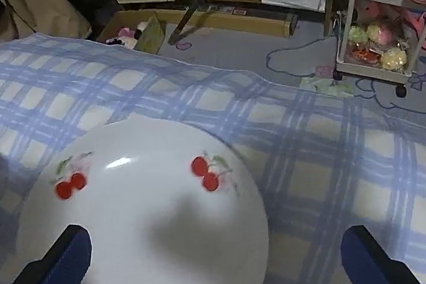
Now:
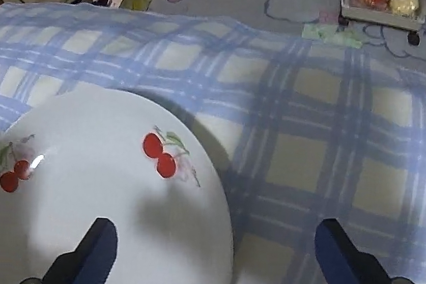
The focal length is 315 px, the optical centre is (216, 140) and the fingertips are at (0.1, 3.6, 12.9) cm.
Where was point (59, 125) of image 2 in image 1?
[118, 145]
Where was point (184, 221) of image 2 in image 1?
[224, 225]
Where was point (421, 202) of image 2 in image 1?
[402, 211]
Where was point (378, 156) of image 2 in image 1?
[369, 178]
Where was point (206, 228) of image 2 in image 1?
[243, 230]
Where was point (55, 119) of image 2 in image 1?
[114, 141]
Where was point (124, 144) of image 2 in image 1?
[176, 164]
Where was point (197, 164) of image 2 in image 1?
[238, 179]
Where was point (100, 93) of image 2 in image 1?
[158, 122]
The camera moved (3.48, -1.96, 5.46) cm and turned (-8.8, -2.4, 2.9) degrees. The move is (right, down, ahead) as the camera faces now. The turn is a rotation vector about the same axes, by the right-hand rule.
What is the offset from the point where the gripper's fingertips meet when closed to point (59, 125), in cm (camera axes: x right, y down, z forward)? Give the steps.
In image 1: (118, 145)
Lens distortion: too large to triangulate
Estimated depth ≈ 19.6 cm
Right of the camera ≈ -10.7 cm
Down from the camera ≈ -1.0 cm
From the fingertips = (right, down, depth) - fingertips = (-10.7, -1.0, 19.6) - (0.1, 3.6, 12.9) = (-10.8, -4.6, 6.7) cm
Would the fingertips close on that exact spot? no
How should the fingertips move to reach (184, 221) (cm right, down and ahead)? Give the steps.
In image 1: (224, 225)
Lens distortion: small
Corrected for the turn = (224, 225) rotated by (8.8, 2.4, -2.9) degrees = (240, 174)
Shift in x = 240 - 184 = 56 px
Pixels from centre = 240 - 216 = 24 px
Depth = (focal length * move right - pixels from centre * move ahead) / shift = (315 * 3.48 - 24 * 5.46) / 56 = (1096.2 - 131.04) / 56 = 965.16 / 56 = 17.2 cm
Right of the camera ≈ -1.8 cm
Down from the camera ≈ 4.6 cm
From the fingertips = (right, down, depth) - fingertips = (-1.8, 4.6, 17.2) - (0.1, 3.6, 12.9) = (-1.9, 1.0, 4.3) cm
Would the fingertips close on that exact spot? no
